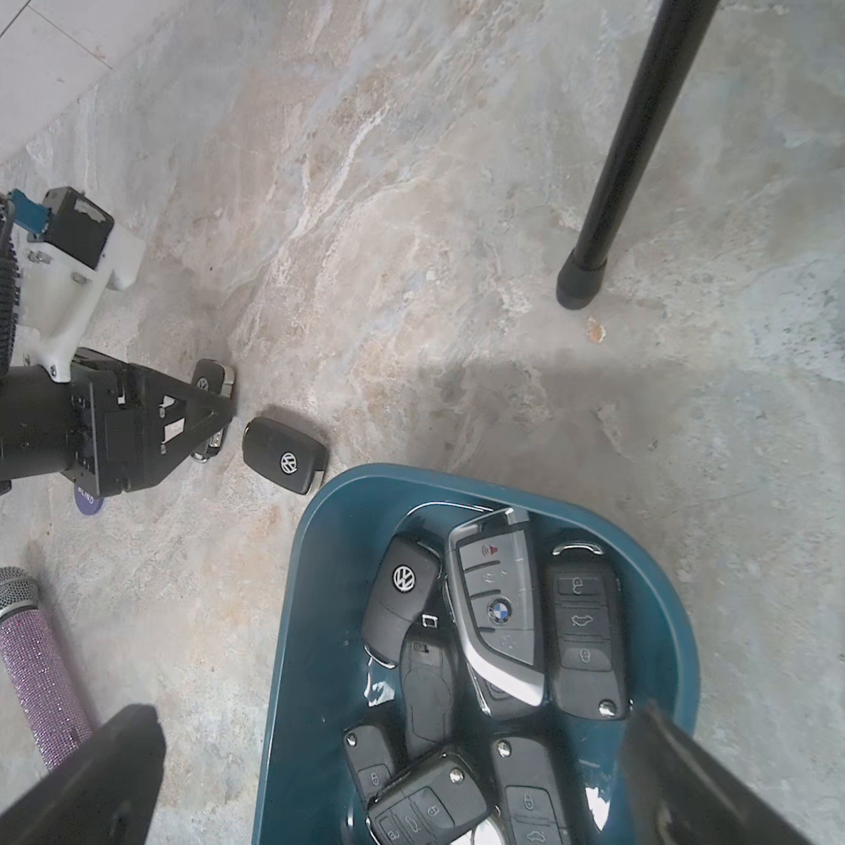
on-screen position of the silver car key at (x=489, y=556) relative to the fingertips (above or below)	above
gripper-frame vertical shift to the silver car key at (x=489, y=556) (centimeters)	down: 5
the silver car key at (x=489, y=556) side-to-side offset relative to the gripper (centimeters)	right: 5
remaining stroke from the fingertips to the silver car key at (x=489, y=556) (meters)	0.12
